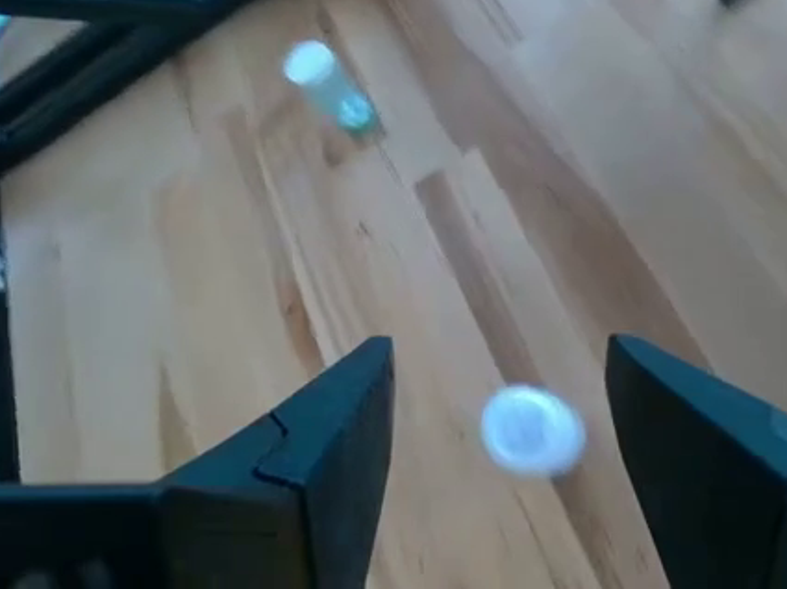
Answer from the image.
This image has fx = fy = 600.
1. Pushing the smaller cap at (534,428) from its left side in the image, would it travel toward the middle or the edge of the photo?
the edge
2. If this photo were rotated 180 degrees, would the smaller cap at (534,428) end up right of centre?
no
